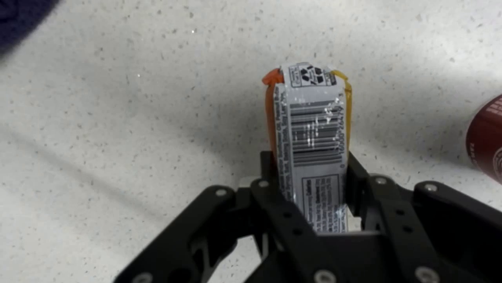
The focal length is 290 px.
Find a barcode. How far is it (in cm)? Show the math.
Position in the image: (318, 124)
Opposite edges: (316, 102), (320, 164)
Apparent size = √((320 − 316)² + (164 − 102)²) = 62 px
Actual size ≈ 3.1 cm
Distance = focal length × actual size ÷ apparent size = 290 × 3.1 ÷ 62 = 14.5 cm
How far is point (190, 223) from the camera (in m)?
0.101
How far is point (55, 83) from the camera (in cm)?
19.8
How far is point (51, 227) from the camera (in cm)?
23.8
